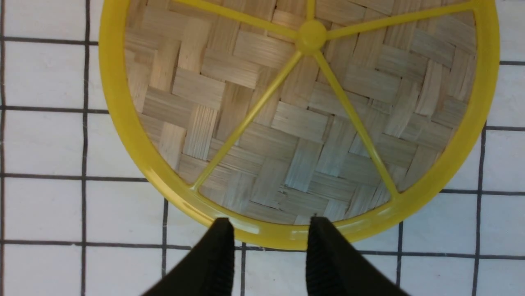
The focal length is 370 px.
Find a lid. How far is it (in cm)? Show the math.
Pixel: (303, 114)
Endpoints: (115, 124), (482, 124)
Size in pixels = 482 - 115 = 367 px
True size ~ 20.4 cm
Distance = focal length * true size / size in pixels = 370 * 20.4 / 367 = 20.6 cm
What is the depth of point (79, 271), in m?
0.222
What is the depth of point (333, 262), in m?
0.087
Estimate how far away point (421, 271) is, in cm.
23.0
